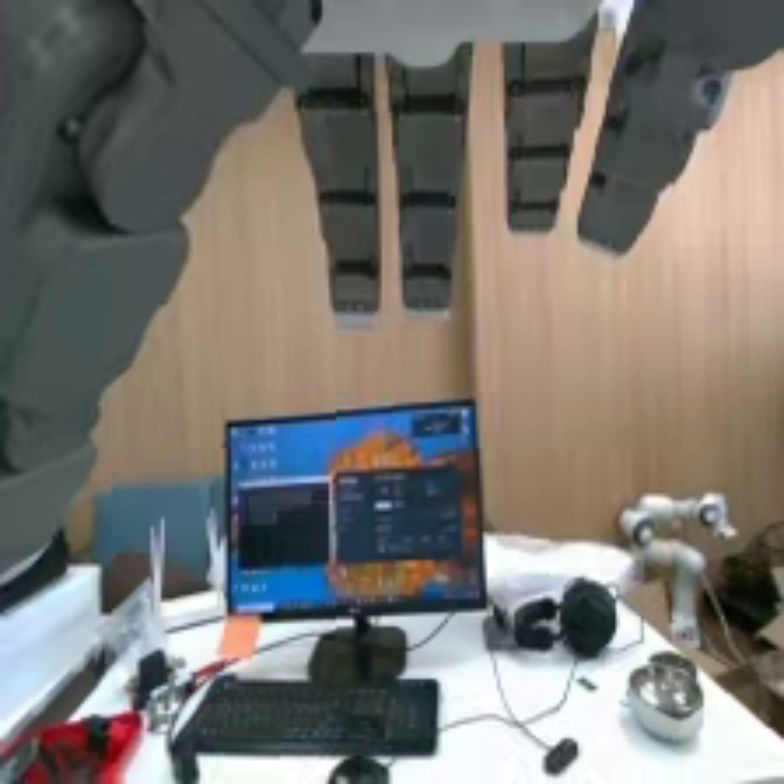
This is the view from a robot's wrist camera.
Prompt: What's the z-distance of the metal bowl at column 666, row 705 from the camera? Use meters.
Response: 0.736 m from the camera.

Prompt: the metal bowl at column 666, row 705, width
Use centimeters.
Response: Approximately 10.4 cm.

